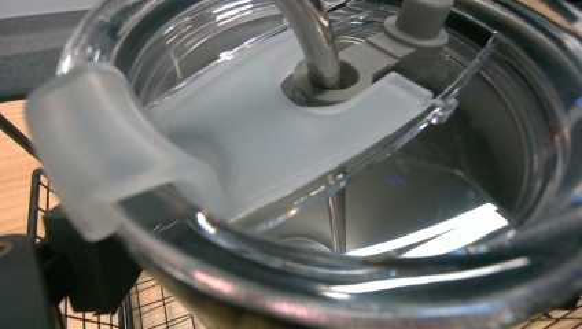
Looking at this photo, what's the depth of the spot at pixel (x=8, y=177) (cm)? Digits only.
21.5
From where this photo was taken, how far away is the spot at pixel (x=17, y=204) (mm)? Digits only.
204
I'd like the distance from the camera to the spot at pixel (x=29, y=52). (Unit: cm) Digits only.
121.3
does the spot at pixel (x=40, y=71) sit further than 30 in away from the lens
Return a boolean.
True
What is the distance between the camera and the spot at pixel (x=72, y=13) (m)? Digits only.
1.366
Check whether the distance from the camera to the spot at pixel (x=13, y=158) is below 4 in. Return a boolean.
False
